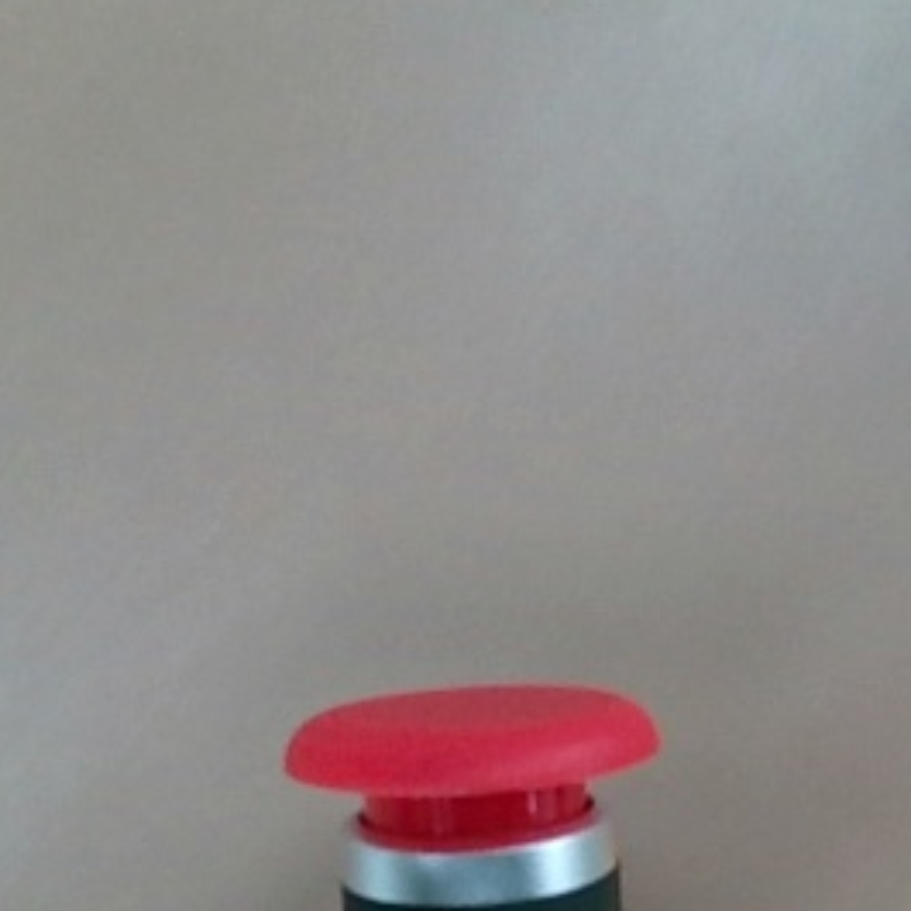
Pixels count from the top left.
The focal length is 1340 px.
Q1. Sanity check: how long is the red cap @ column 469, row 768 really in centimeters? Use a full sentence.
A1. Measured along its longest side, the red cap @ column 469, row 768 is about 3.8 centimetres.

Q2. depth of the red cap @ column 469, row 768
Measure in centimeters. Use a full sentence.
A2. The red cap @ column 469, row 768 has a depth from the camera of 13.4 centimetres.

